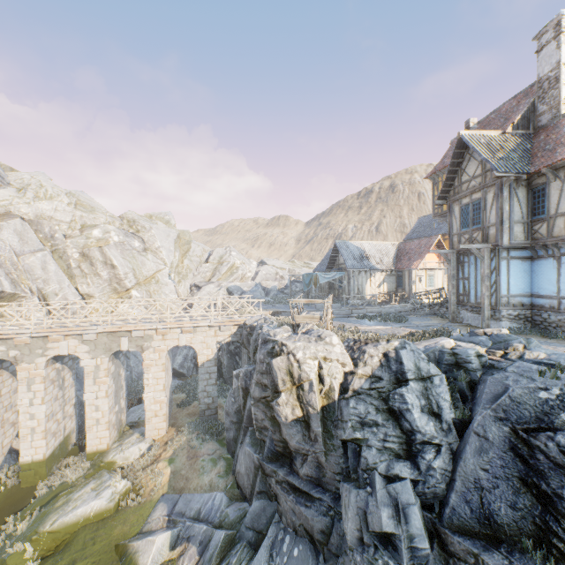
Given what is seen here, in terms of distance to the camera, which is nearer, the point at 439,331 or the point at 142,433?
the point at 439,331

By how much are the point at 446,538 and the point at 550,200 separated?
12875mm

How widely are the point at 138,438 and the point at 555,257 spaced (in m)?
23.2

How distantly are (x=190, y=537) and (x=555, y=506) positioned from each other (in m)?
11.1

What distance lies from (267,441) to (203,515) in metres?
4.08

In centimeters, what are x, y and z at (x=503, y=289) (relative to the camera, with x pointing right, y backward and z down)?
(1040, -1329, 31)

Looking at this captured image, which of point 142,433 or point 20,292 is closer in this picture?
point 142,433

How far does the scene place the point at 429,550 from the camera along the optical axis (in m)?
6.77

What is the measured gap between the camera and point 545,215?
11922mm

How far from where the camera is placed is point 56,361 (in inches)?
647

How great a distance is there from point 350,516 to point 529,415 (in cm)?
513

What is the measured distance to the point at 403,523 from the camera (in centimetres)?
704

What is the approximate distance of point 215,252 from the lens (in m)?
40.7

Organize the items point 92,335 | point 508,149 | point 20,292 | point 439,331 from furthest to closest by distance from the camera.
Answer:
point 20,292 > point 92,335 > point 508,149 > point 439,331

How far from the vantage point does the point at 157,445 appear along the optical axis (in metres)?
15.8

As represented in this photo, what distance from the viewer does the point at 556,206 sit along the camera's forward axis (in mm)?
11398

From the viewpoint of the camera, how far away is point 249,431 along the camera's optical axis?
12.4m

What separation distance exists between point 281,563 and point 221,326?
1110cm

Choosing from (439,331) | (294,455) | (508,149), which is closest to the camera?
(294,455)

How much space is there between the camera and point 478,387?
27.1ft

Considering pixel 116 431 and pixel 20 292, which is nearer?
pixel 116 431

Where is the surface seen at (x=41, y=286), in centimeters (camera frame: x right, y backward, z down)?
(-2100, -2466, 35)

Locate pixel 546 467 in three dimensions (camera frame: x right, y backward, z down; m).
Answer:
(5.71, -6.12, 4.00)
